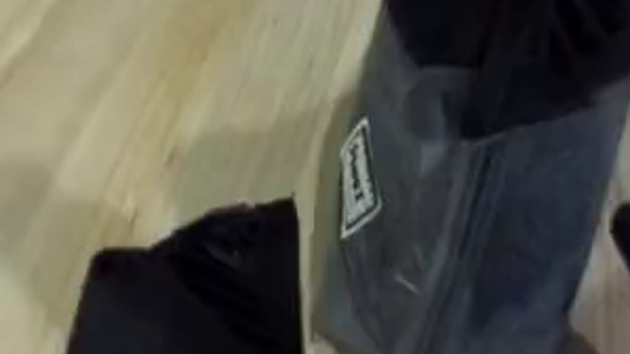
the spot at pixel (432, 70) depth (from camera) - 0.172 m.
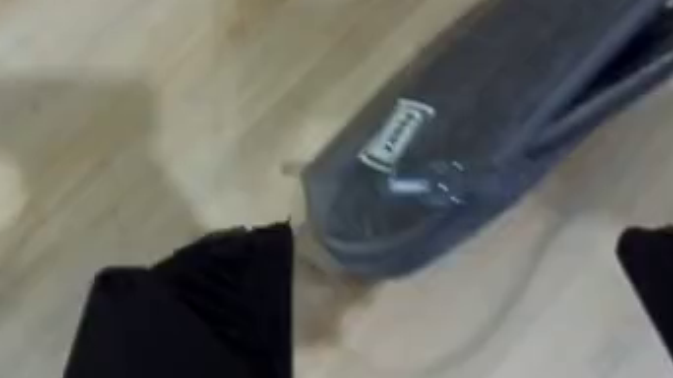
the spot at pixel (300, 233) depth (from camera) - 0.361 m.
